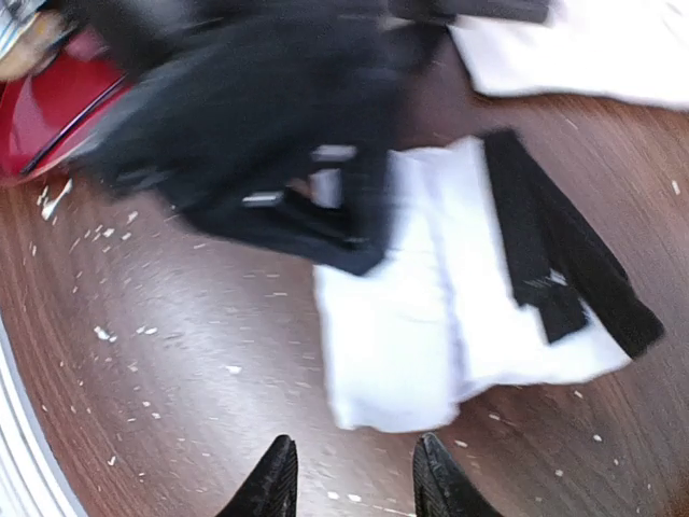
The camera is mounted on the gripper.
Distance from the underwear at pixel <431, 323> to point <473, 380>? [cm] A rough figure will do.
It comes to 3cm.
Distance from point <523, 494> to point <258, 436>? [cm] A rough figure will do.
It comes to 13cm.
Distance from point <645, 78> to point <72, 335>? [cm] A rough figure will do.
It comes to 40cm.
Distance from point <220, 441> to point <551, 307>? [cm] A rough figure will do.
It comes to 16cm.
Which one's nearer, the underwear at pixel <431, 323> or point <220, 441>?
The underwear at pixel <431, 323>, it seems.
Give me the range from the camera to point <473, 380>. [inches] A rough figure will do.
Somewhere near 5in.
